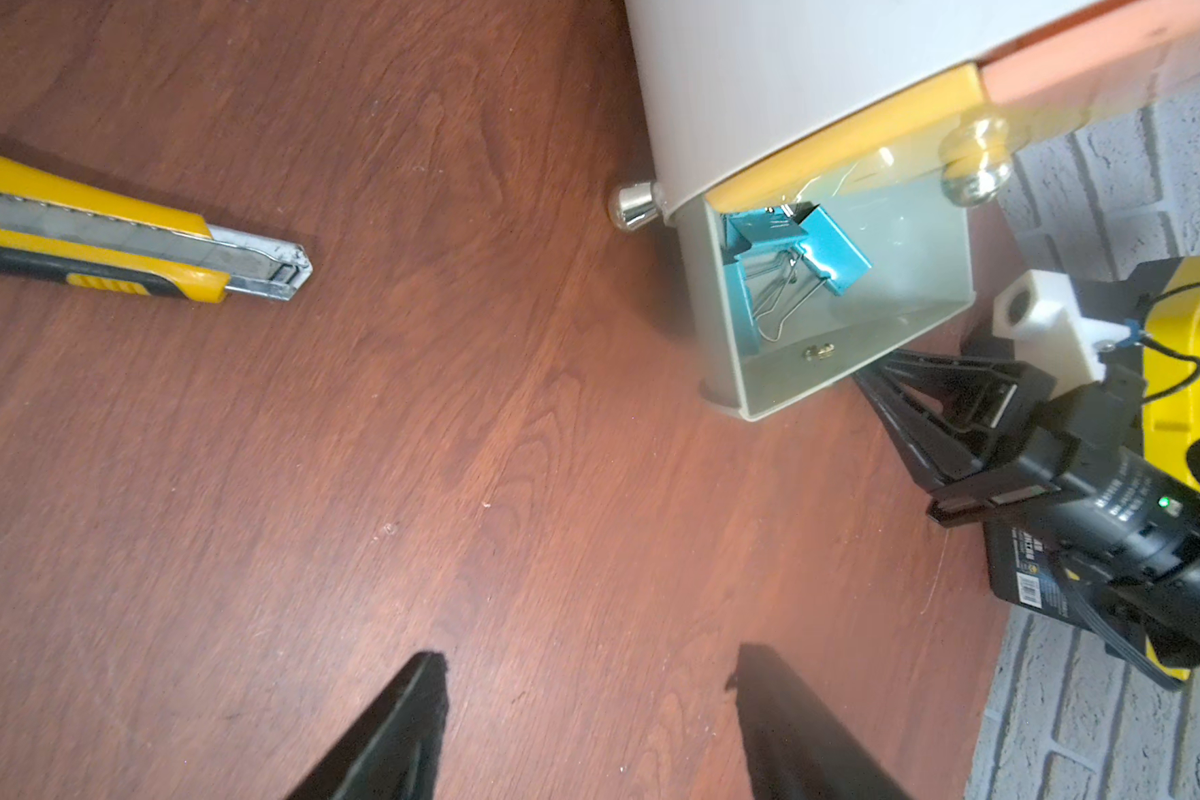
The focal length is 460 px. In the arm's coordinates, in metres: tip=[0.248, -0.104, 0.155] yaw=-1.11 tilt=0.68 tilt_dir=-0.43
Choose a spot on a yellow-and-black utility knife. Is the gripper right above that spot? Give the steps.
Yellow-and-black utility knife: pixel (130, 244)
Where the gripper would land: (435, 499)
Gap right in the image ≈ -0.096 m
Gap up in the image ≈ 0.095 m
Image right, in the arm's axes = (cos(yaw), sin(yaw)) = (cos(-1.11), sin(-1.11)) = (0.445, -0.896)
Image up, in the arm's axes = (-sin(yaw), cos(yaw)) = (0.896, 0.445)
Move = gap right × image right + gap up × image up = -0.096 × (0.445, -0.896) + 0.095 × (0.896, 0.445) = (0.042, 0.128) m
Goal = tip + move = (0.248, -0.104) + (0.042, 0.128) = (0.290, 0.024) m
Distance to move = √(0.042² + 0.128²) = 0.135 m
Lined up (within 0.02 m)? 0.135 ≥ 0.02, so no
